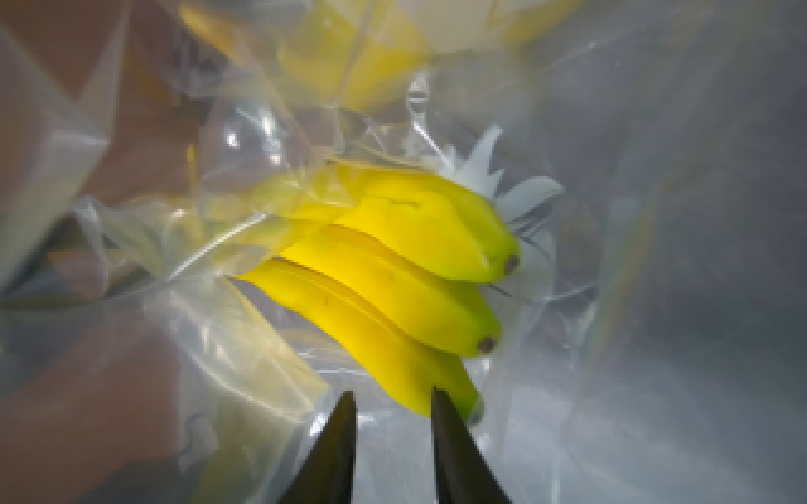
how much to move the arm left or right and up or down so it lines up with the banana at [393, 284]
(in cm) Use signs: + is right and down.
[-0.2, -1.8]
